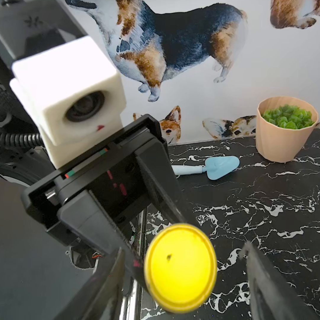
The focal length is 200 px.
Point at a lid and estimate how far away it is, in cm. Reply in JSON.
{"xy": [180, 267], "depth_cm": 8.6}
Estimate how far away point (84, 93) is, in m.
0.073
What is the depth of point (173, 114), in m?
0.610
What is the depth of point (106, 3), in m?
0.428
